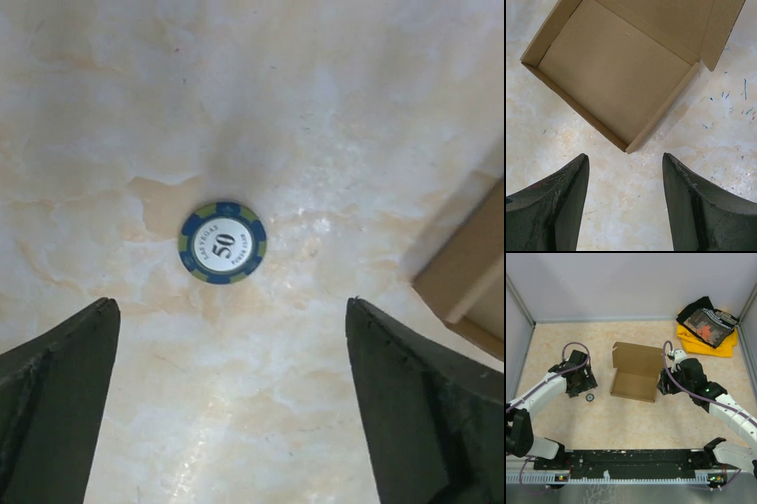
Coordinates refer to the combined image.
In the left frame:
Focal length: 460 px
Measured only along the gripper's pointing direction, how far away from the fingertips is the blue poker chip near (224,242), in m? 0.05 meters.
